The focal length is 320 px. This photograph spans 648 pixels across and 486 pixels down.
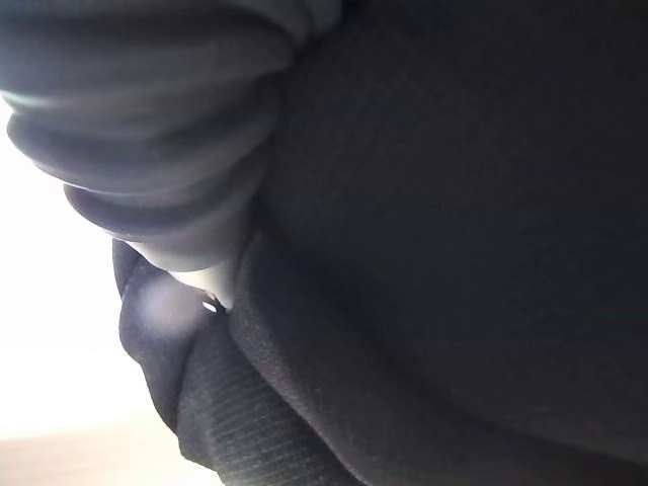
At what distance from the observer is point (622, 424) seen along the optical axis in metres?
0.066

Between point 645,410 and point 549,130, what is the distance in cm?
5.8

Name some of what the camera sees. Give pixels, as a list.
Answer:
- cloth (456, 253)

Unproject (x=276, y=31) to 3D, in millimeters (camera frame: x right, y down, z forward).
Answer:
(-6, -43, 61)

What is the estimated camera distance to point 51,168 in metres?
0.063

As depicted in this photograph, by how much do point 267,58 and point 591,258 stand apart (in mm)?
73

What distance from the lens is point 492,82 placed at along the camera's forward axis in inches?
2.48

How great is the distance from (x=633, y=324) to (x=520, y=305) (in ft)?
0.060

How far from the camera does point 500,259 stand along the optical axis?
0.069 metres

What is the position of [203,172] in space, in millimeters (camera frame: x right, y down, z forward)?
(-22, -18, 66)

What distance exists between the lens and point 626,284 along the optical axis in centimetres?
6.0

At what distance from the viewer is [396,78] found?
0.068 metres

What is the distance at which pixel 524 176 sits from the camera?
65 millimetres

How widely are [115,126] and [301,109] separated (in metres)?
0.037

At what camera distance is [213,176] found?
0.069 m
